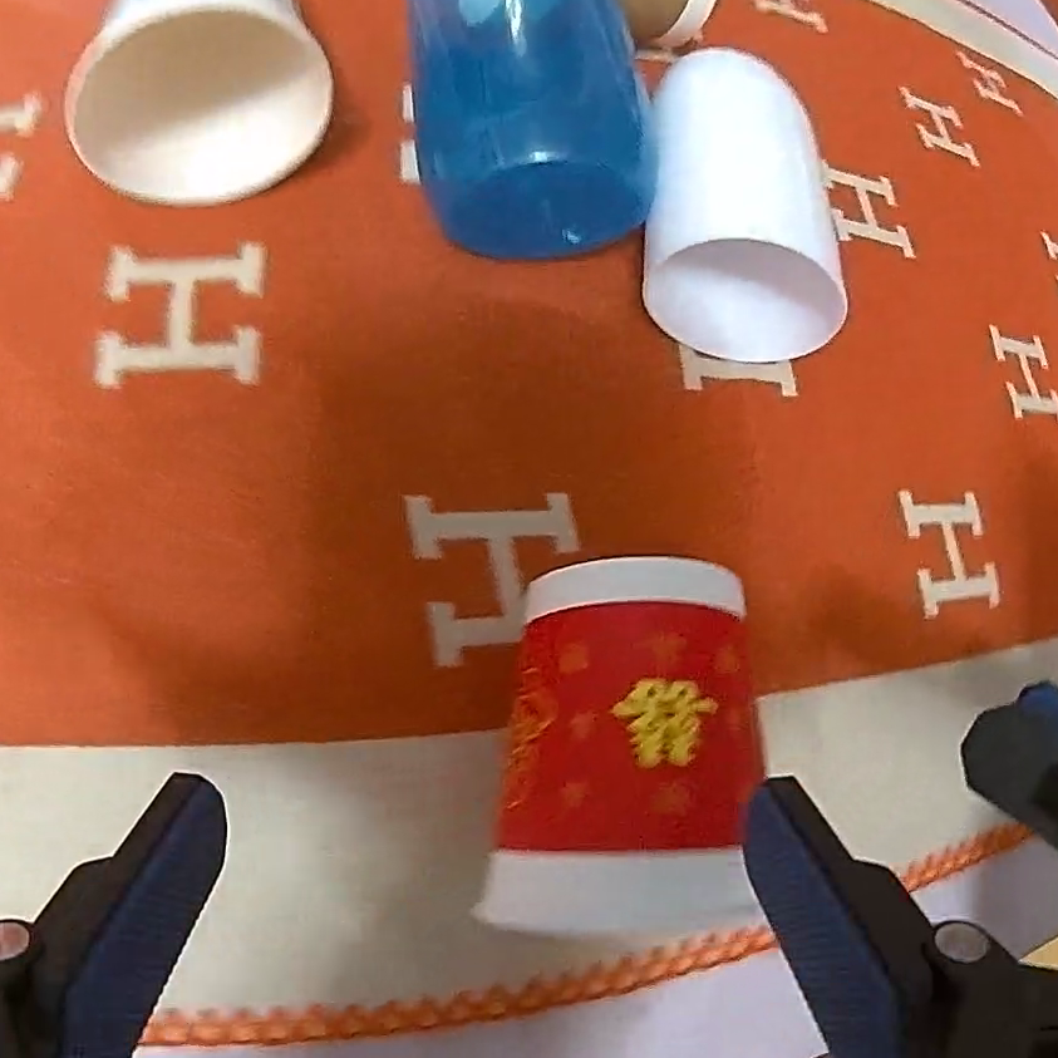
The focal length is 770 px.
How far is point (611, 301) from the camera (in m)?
0.236
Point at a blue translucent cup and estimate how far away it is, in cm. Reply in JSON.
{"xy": [531, 103], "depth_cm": 18.0}
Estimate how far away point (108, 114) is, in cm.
16.7
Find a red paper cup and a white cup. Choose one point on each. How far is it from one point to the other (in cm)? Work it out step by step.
Red paper cup: pixel (635, 766), depth ≈ 14.7 cm
White cup: pixel (203, 87), depth ≈ 17.6 cm
Gap in the image plane ≈ 20.5 cm
Depth gap = 17.6 - 14.7 = 2.9 cm
Distance = sqrt(gap in the image plane^2 + depth gap^2) = sqrt(20.5^2 + 2.9^2) = 20.7 cm
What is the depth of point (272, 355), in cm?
20.5
